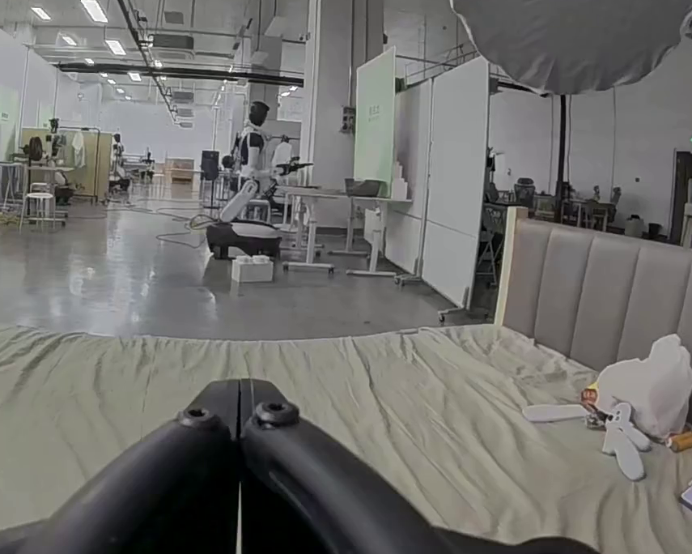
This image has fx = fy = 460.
**Question:** What is the depth value of the spot at pixel (203,252)? Tell me briefly.
**Answer:** Somewhere near 4.56 m.

**Question:** Estimate the distance from the camera to the spot at pixel (447,210). Tell me briefly.
**Answer:** Depth: 3.50 m.

**Question:** How far away from the viewer does the spot at pixel (180,376) sit? Tell me briefly.
**Answer:** About 0.95 m.

**Question:** Is the spot at pixel (46,105) set back farther from the camera than the spot at pixel (130,415)? (Y/N)
**Answer:** Y

**Question:** From this vantage point, how far off is the spot at pixel (390,339)? Tell me briefly.
**Answer:** Its depth is about 1.33 m.

**Question:** Find the distance between the spot at pixel (362,96) and the camera. Tell me briefly.
**Answer:** The depth is 4.69 m.

